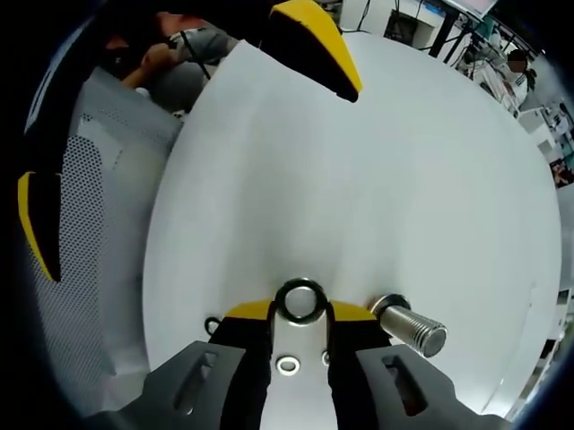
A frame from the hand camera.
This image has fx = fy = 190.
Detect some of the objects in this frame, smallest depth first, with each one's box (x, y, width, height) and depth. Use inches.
1. silver threaded bolt: [370, 297, 77, 61]; 2.4 in
2. small silver washer: [276, 356, 24, 20]; 4.5 in

